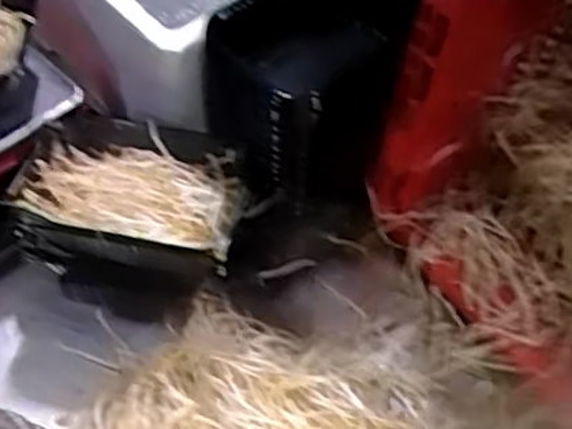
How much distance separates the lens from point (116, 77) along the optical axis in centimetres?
77.6

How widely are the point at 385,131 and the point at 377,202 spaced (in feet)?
0.25

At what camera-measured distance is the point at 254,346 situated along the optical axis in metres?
0.67

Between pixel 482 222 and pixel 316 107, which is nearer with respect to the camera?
pixel 316 107

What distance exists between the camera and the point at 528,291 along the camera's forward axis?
715mm

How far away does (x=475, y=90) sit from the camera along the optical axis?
2.251 ft

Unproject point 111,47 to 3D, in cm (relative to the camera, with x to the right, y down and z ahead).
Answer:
(-15.9, -15.2, 73.8)

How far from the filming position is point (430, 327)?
2.371 ft

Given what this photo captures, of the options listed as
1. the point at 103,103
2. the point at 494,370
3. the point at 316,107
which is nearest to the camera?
the point at 316,107

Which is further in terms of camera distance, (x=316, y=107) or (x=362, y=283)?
(x=362, y=283)

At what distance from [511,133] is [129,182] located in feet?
1.12

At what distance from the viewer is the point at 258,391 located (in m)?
0.62

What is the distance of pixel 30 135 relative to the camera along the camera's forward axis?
2.233 feet

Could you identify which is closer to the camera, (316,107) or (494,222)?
(316,107)

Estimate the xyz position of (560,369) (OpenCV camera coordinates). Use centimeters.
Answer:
(23.2, 13.1, 68.1)

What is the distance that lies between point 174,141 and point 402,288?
0.24m

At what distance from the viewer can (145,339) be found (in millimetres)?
701

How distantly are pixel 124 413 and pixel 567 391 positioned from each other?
0.36 meters

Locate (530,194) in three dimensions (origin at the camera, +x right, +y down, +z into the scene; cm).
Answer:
(21.7, -1.8, 71.4)

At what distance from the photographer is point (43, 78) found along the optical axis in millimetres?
742

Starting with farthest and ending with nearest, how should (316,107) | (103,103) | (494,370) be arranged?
(103,103), (494,370), (316,107)

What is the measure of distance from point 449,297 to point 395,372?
88mm

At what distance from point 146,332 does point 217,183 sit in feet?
0.47
